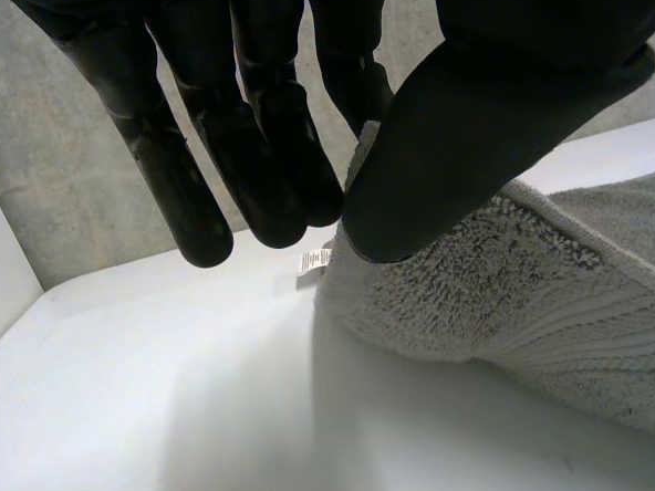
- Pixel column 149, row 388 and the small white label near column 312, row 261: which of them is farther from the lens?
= small white label near column 312, row 261
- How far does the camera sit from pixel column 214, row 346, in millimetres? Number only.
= 401
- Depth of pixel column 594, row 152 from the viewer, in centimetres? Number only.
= 69.1
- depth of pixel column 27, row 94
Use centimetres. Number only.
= 54.2
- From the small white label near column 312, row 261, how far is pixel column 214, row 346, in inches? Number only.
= 6.1
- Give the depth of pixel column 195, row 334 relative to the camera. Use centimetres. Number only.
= 42.1
